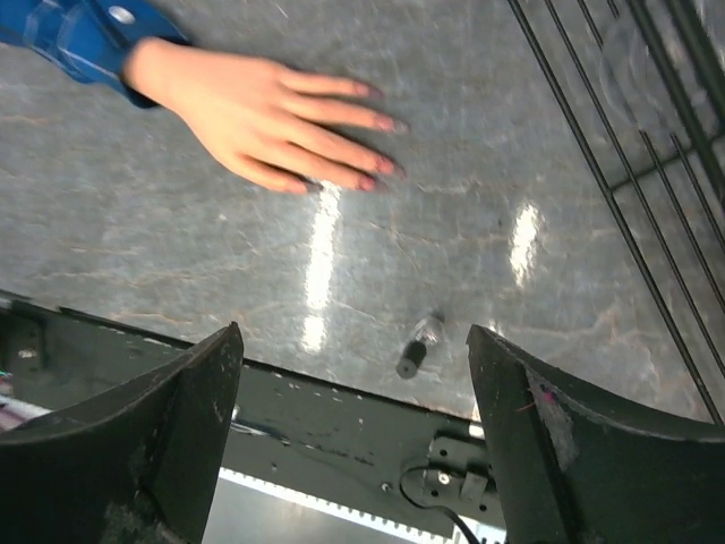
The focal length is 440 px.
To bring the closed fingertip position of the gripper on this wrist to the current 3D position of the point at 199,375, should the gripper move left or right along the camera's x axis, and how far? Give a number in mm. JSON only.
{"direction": "left", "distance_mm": 37}

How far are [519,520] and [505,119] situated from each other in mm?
270

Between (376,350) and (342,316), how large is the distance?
0.131ft

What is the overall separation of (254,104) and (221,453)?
25.6 cm

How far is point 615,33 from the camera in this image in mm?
273

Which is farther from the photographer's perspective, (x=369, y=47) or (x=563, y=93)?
(x=369, y=47)

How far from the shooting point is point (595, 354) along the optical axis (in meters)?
0.324

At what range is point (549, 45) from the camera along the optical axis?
0.289 m

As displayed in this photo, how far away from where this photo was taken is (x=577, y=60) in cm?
28.3

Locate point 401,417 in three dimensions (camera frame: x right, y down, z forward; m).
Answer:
(0.035, 0.122, 0.374)

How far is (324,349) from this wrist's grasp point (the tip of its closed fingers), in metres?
0.238

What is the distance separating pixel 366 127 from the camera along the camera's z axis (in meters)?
0.330

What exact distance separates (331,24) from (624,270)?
10.80 inches

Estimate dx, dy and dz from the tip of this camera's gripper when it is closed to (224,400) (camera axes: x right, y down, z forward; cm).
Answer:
(-3.7, 1.6, -2.1)

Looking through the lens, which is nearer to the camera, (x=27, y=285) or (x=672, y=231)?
(x=672, y=231)

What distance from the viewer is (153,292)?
1.366ft

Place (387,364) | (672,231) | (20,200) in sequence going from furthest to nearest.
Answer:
(20,200), (387,364), (672,231)

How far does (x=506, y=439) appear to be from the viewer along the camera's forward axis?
0.110m

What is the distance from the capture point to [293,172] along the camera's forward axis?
0.348 metres

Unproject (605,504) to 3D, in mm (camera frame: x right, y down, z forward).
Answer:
(37, 35, 66)

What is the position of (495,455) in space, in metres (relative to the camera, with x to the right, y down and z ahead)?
(0.036, 0.049, 0.118)

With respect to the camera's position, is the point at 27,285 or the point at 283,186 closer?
the point at 283,186

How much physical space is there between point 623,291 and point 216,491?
414 millimetres

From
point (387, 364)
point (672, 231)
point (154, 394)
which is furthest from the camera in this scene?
point (387, 364)

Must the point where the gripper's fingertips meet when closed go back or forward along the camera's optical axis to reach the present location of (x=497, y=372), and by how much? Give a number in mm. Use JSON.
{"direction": "back", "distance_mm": 33}

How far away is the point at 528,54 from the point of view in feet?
0.966

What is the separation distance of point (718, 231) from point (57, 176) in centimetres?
54.0
